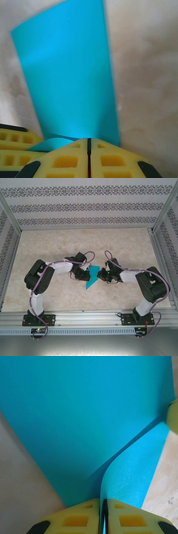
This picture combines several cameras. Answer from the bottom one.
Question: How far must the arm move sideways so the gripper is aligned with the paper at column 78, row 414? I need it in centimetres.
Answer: Left 1.2 centimetres.

